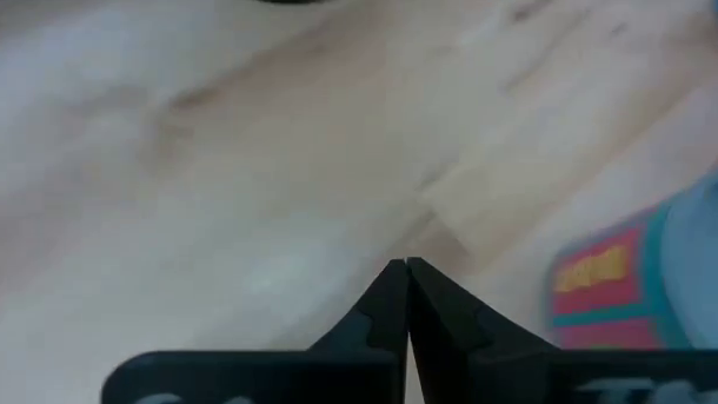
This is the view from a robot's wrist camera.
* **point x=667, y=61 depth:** 18 cm
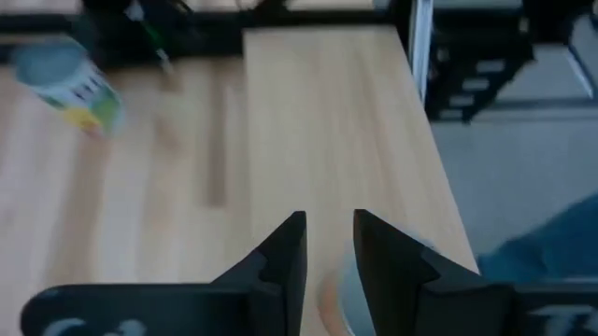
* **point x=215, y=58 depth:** 41 cm
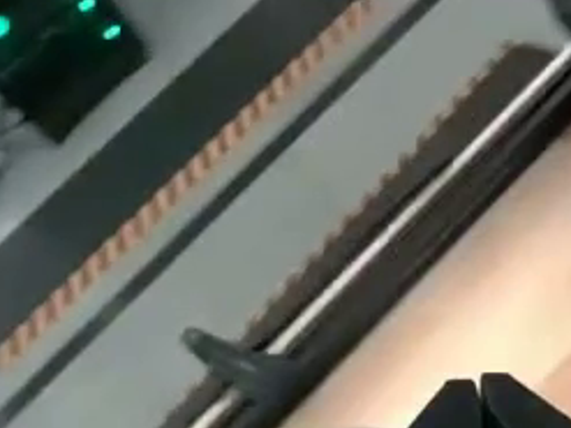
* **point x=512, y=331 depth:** 35 cm
